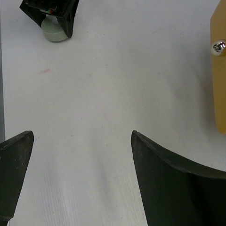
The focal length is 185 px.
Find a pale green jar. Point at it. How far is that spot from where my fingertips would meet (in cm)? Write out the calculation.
Where the fingertips would meet: at (81, 136), depth ≈ 14.9 cm
Pale green jar: at (55, 32), depth ≈ 43.8 cm
Ahead = object depth - fingertip depth = 43.8 - 14.9 = 28.9 cm
Right of the fingertips ≈ -7.6 cm
Down from the fingertips ≈ -21.6 cm
Total distance = √(ahead² + right² + down²) = √(28.9² + (-7.6)² + (-21.6)²) = 36.9 cm
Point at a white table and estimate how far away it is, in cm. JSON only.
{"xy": [127, 94], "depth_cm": 38.8}
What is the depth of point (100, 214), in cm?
30.6
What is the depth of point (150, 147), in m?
0.11
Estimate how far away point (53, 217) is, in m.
0.31
